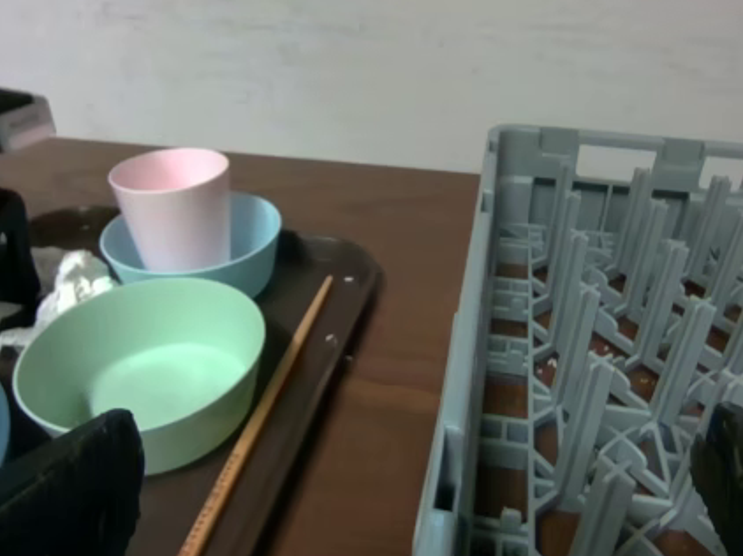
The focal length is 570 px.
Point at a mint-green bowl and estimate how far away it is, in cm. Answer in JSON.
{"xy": [152, 351], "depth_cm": 33.9}
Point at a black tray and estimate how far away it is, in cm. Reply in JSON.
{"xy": [316, 257], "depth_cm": 44.9}
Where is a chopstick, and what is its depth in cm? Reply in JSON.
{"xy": [242, 451], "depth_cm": 28.5}
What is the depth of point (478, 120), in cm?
58.2
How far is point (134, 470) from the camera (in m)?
0.094
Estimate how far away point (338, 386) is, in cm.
33.5
